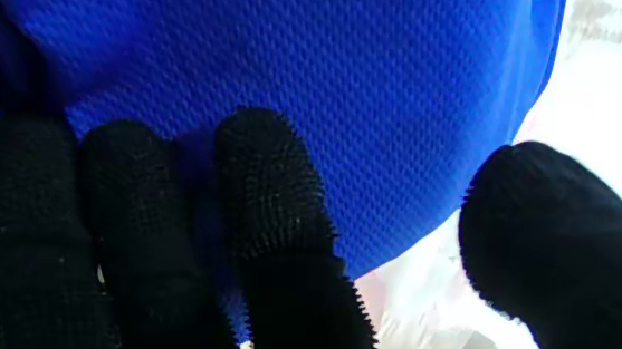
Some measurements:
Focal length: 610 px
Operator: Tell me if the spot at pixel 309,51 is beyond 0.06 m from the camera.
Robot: yes
